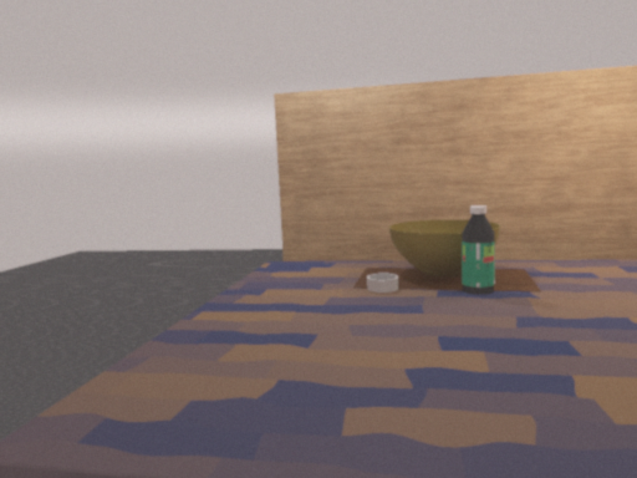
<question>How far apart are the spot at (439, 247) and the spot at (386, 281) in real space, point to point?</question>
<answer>14.0 centimetres</answer>
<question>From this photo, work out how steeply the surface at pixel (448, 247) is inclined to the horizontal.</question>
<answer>70 deg</answer>
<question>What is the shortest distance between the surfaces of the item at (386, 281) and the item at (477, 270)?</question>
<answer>12.9 centimetres</answer>
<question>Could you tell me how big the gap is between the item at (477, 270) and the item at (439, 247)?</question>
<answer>1.7 centimetres</answer>
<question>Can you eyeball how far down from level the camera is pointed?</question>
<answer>9 deg</answer>
